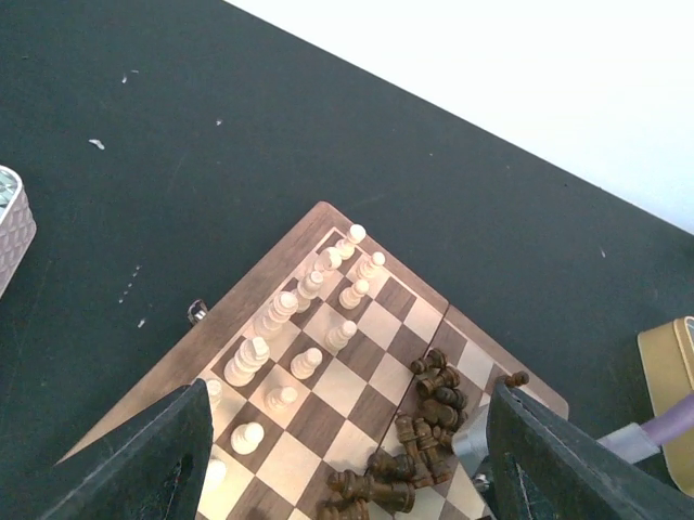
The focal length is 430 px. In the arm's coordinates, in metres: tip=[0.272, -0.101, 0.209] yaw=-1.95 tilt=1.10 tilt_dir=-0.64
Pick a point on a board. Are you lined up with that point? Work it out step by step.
Board: at (338, 421)
Going straight down, the gripper lands at: (197, 488)
Gap right in the picture ~ 0.077 m
Gap up in the picture ~ 0.041 m
Picture right, in the arm's axes = (cos(yaw), sin(yaw)) = (cos(-1.95), sin(-1.95)) = (-0.370, -0.929)
Picture up, in the arm's axes = (-sin(yaw), cos(yaw)) = (0.929, -0.370)
Move = gap right * picture right + gap up * picture up = 0.077 * (-0.370, -0.929) + 0.041 * (0.929, -0.370) = (0.010, -0.087) m
Goal = tip + move = (0.272, -0.101) + (0.010, -0.087) = (0.282, -0.188) m
Distance to move = sqrt(0.010**2 + (-0.087)**2) = 0.088 m
Lined up (within 0.02 m)? 0.088 >= 0.02, so no
